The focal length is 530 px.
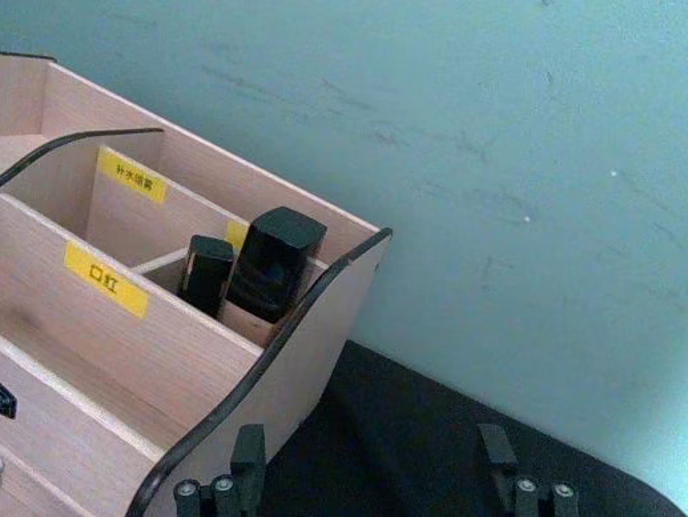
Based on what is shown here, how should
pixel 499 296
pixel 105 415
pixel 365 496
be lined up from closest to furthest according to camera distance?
pixel 105 415 → pixel 365 496 → pixel 499 296

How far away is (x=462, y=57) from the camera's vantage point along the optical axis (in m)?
0.36

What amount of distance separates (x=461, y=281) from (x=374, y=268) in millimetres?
132

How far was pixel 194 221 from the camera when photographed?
285 millimetres

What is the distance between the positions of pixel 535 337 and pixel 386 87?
221 millimetres

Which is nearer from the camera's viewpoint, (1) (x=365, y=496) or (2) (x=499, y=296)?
(1) (x=365, y=496)

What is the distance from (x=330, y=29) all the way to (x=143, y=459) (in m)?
0.31

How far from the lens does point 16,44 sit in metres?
0.46

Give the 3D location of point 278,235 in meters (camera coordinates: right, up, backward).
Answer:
(-0.028, 0.010, -0.224)

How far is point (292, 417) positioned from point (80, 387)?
11.2 centimetres

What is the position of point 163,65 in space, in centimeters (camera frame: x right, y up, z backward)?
(-14.5, 15.4, -42.4)

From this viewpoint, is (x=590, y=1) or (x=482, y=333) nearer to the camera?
(x=590, y=1)

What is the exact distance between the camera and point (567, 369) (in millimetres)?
407

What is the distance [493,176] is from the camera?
377 mm

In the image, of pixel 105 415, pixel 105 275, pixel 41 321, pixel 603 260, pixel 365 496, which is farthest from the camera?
pixel 603 260

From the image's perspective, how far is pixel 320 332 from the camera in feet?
0.84

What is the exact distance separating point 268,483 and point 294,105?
26.7cm

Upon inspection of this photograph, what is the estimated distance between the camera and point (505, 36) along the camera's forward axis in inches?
13.61

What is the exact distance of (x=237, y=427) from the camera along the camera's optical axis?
0.676 feet

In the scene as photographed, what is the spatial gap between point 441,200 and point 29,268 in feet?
0.88

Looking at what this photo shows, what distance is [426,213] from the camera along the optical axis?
0.40 meters

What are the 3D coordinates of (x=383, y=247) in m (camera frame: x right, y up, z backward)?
(0.022, 0.006, -0.294)

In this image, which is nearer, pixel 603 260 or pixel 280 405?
pixel 280 405
